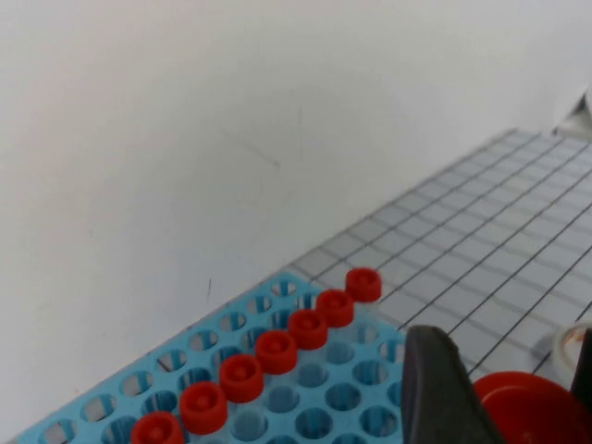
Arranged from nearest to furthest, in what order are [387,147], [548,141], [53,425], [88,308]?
[53,425] → [88,308] → [387,147] → [548,141]

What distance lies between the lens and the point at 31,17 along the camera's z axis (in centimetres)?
37.9

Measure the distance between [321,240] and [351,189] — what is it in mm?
75

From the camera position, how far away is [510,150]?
0.988 metres

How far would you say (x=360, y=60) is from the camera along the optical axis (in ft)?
2.066

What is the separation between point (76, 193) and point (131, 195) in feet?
0.159

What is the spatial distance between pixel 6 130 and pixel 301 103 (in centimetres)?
28.9

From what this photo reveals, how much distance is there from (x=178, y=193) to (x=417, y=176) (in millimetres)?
408

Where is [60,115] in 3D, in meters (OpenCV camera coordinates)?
(-0.174, -0.083, 0.415)

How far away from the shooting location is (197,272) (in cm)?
56.7

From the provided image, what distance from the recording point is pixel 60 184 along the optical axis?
43.3 cm

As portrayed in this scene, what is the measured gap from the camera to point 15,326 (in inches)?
17.67

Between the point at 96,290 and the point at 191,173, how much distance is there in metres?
0.132

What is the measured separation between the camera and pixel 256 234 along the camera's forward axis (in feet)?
1.998

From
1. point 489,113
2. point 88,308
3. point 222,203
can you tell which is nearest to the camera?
point 88,308

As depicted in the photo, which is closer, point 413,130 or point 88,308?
point 88,308

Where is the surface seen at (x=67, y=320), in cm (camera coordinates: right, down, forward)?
(-19.6, 7.8, 48.1)

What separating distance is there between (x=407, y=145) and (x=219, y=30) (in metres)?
0.353

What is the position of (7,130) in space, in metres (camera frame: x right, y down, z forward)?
(-0.201, -0.068, 0.393)

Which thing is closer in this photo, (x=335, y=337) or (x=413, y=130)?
(x=335, y=337)

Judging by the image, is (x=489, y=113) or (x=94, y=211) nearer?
(x=94, y=211)

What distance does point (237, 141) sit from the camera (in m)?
0.543

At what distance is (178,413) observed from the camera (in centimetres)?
37.6
